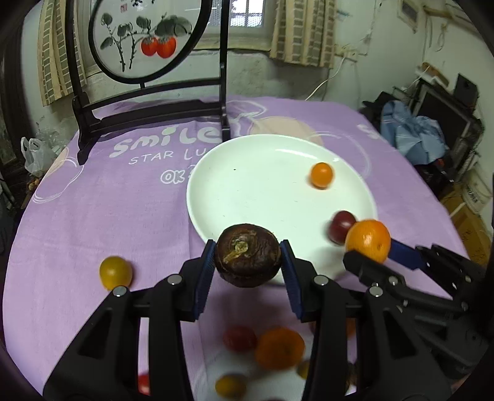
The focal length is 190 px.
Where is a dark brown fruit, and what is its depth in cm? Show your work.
Pixel: (247, 255)
Edge pixels: (215, 255), (281, 255)
Span in the image = 281 − 215 = 66 px
Physical span ≈ 3.8 cm
Depth = focal length × physical span / span in the image = 190 × 3.8 / 66 = 10.9 cm
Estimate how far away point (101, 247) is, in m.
0.185
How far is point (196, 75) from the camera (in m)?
0.807
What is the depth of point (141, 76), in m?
0.280
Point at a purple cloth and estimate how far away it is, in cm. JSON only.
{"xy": [102, 216], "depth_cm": 21.6}
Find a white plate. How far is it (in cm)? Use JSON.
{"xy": [234, 191], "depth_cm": 26.4}
